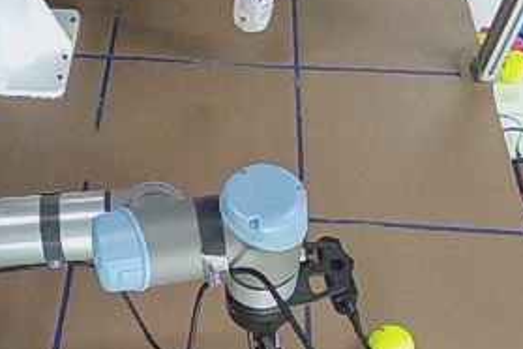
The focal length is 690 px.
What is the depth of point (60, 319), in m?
1.118
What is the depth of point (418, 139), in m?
1.347
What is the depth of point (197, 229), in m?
0.605
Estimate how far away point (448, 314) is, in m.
1.128
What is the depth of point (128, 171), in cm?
130.1
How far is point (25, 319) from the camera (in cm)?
112.0
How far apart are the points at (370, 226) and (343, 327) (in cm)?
21.5
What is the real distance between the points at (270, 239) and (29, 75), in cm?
97.6
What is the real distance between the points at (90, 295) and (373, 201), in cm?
53.9
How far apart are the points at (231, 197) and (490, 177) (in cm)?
88.5
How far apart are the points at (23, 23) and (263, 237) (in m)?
0.960
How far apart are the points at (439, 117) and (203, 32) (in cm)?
53.0
